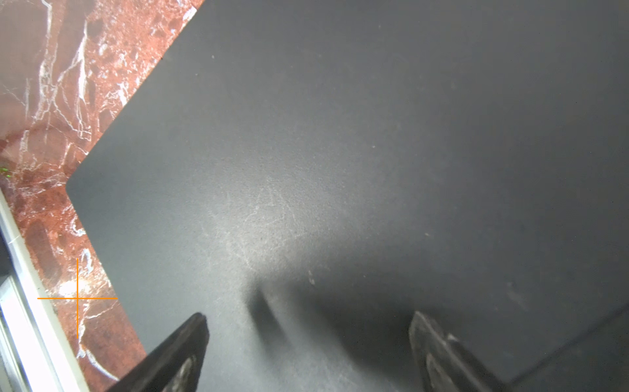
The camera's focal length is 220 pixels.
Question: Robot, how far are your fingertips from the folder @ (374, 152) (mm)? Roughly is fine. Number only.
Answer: 77

